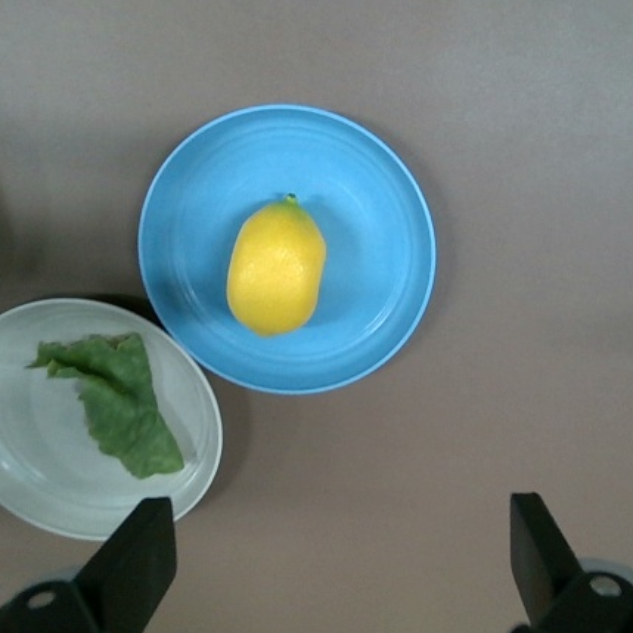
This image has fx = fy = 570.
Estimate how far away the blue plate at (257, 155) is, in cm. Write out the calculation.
Physical size ≈ 19.6 cm
Edges: (139, 249), (434, 249)
Apparent size = 434 − 139 = 295 px
Distance from the camera = focal length × physical size / apparent size = 570 × 19.6 / 295 = 37.9 cm
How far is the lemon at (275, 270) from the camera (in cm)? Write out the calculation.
Physical size ≈ 9.2 cm
Edges: (263, 335), (290, 193)
Apparent size = √((290 − 263)² + (335 − 193)²) = 145 px
Distance from the camera = focal length × physical size / apparent size = 570 × 9.2 / 145 = 36.2 cm
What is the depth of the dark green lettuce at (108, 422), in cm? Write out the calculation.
Physical size ≈ 10.2 cm
Edges: (81, 340), (124, 467)
Apparent size = √((124 − 81)² + (467 − 340)²) = 134 px
Distance from the camera = focal length × physical size / apparent size = 570 × 10.2 / 134 = 43.4 cm
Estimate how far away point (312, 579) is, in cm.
48.8
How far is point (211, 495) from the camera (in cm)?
46.3
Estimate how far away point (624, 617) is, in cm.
9.5
